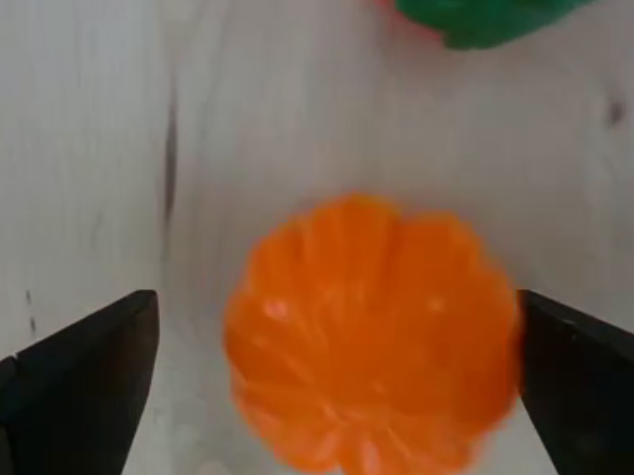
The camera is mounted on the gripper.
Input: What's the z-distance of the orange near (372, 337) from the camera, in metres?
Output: 0.085 m
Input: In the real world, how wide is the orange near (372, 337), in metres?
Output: 0.050 m
